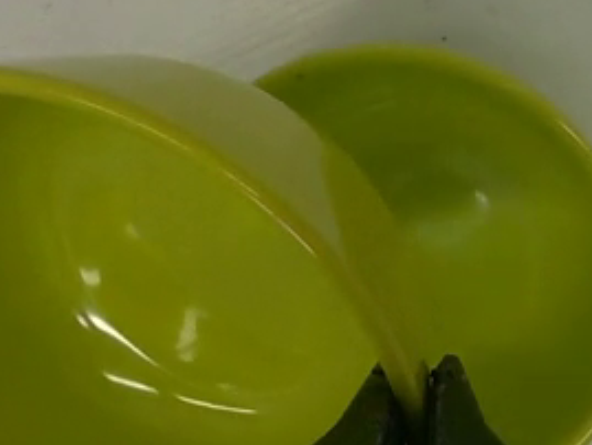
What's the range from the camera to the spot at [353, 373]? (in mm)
about 181 millimetres
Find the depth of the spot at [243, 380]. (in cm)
about 19.4 centimetres
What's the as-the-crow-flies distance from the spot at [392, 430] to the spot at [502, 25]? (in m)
about 0.144 metres
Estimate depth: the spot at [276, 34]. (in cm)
about 24.6 centimetres
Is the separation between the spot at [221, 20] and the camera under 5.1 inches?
no
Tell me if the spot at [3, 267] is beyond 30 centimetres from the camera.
no
